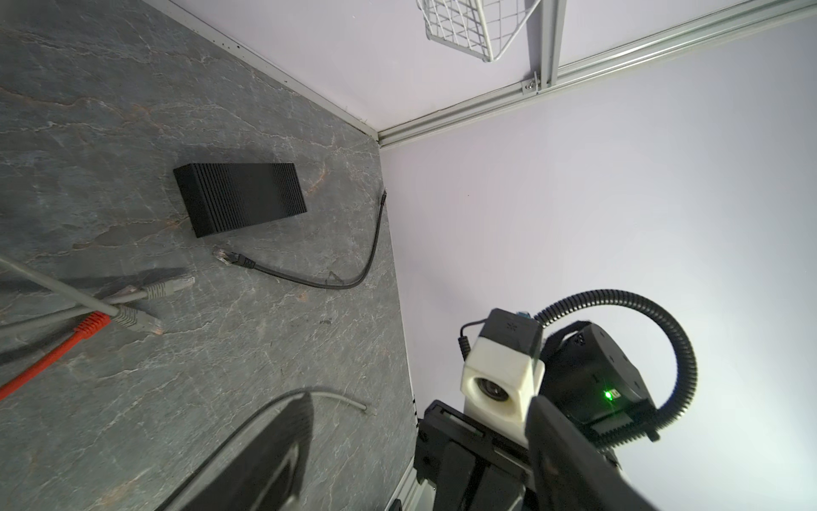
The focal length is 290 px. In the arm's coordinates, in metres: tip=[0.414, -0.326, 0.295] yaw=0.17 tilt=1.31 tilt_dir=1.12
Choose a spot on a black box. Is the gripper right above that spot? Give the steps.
Black box: pixel (241, 199)
Going straight down, the gripper lands at: (43, 409)
Gap right in the picture ≈ 0.069 m
Gap up in the picture ≈ 0.192 m
Picture right, in the arm's axes = (cos(yaw), sin(yaw)) = (cos(0.17), sin(0.17)) = (0.986, 0.169)
Picture up, in the arm's axes = (-sin(yaw), cos(yaw)) = (-0.169, 0.986)
Move = gap right · picture right + gap up · picture up = 0.069 · (0.986, 0.169) + 0.192 · (-0.169, 0.986) = (0.036, 0.201) m
Goal = tip + move = (0.414, -0.326) + (0.036, 0.201) = (0.450, -0.125) m
Length of the move = √(0.036² + 0.201²) = 0.204 m
Lined up (within 0.02 m)? 0.204 ≥ 0.02, so no
